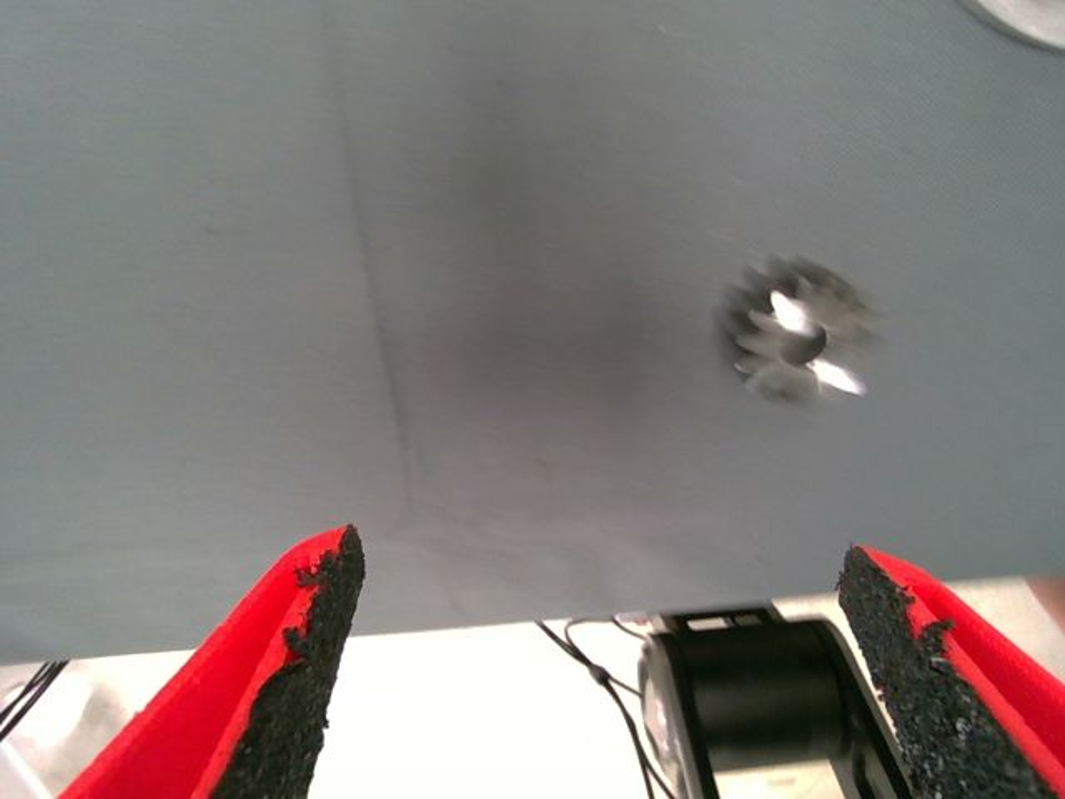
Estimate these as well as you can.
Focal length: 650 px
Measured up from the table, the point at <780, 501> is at 0.00 meters.
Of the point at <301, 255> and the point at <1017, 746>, the point at <1017, 746> is higher.
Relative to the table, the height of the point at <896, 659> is 0.14 meters.
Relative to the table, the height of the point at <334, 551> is 0.12 meters.
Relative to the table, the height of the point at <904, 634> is 0.14 meters.
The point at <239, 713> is 0.15 meters above the table.
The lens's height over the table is 0.19 meters.
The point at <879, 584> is 0.13 meters above the table.
